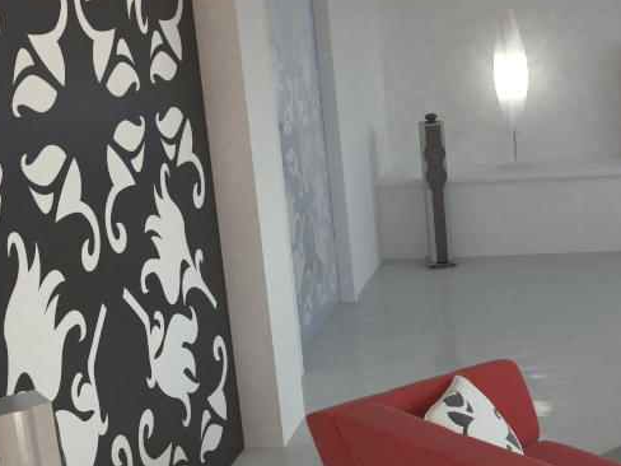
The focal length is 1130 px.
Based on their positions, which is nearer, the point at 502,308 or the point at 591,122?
the point at 502,308

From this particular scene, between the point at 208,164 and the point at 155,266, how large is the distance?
0.78m

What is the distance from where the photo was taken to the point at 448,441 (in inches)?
140

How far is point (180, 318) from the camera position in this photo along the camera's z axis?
4862 millimetres

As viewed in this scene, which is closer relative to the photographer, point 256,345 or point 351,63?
point 256,345

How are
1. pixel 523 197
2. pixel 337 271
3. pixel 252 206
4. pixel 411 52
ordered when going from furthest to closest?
1. pixel 411 52
2. pixel 523 197
3. pixel 337 271
4. pixel 252 206

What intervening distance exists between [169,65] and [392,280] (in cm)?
389

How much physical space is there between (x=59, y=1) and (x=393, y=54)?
18.4 ft

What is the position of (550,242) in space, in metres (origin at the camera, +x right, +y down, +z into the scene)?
(1.88, 0.08, 8.72)

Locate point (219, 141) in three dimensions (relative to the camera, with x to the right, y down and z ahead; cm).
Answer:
(-41, -42, 527)

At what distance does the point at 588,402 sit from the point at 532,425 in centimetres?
143

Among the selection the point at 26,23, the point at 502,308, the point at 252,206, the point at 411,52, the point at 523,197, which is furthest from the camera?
the point at 411,52

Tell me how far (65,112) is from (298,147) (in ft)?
10.6

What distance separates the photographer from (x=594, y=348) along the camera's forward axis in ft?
21.2

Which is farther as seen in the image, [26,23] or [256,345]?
[256,345]

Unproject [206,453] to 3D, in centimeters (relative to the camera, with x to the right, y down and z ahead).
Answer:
(-46, 98, 510)

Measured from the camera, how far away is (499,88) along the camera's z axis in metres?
8.82

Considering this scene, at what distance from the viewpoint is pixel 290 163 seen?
6916mm

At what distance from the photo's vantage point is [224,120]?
524 centimetres

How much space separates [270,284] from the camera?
544cm

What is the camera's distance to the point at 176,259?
4850 mm

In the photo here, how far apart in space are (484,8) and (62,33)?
566cm

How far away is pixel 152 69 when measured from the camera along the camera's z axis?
4.68 metres
